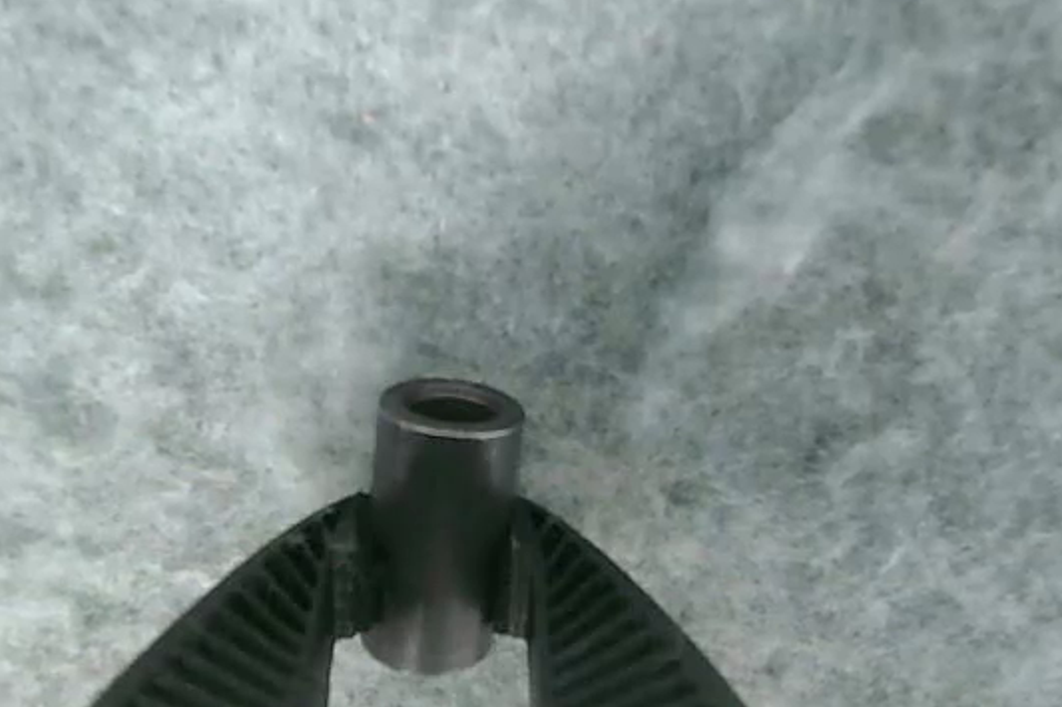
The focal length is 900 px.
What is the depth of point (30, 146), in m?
0.12
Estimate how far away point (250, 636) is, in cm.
9.8
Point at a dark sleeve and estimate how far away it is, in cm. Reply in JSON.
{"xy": [443, 453], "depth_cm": 10.8}
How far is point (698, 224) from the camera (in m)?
0.12
